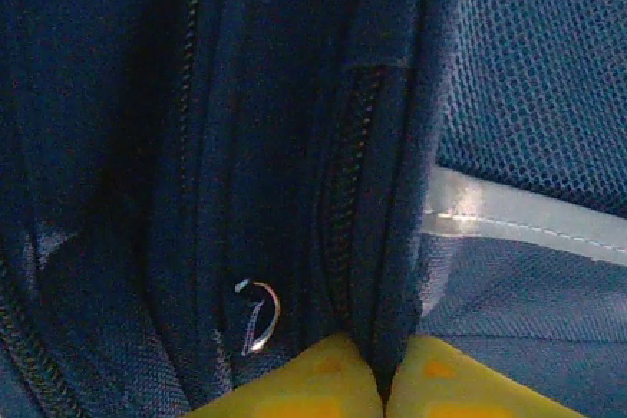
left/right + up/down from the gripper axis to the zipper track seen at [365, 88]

0.4 centimeters to the left, 4.5 centimeters up

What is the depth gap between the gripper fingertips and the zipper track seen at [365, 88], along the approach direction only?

1.2 centimeters

